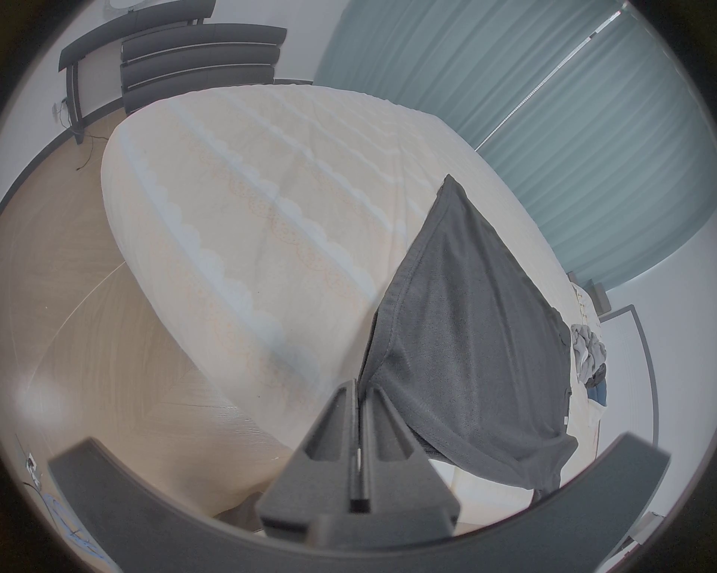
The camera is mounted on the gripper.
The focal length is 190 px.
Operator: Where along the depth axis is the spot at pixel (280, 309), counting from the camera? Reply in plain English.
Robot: Looking through the camera, the spot at pixel (280, 309) is about 11.7 centimeters away.
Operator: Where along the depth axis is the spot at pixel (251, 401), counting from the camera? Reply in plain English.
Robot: Looking through the camera, the spot at pixel (251, 401) is about 10.1 centimeters away.
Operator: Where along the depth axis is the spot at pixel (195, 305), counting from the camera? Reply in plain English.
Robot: Looking through the camera, the spot at pixel (195, 305) is about 9.9 centimeters away.
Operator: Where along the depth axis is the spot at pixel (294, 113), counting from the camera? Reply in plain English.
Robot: Looking through the camera, the spot at pixel (294, 113) is about 21.9 centimeters away.
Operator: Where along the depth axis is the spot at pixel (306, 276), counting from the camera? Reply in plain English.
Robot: Looking through the camera, the spot at pixel (306, 276) is about 13.3 centimeters away.
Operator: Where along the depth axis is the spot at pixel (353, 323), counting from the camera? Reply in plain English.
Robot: Looking through the camera, the spot at pixel (353, 323) is about 13.4 centimeters away.
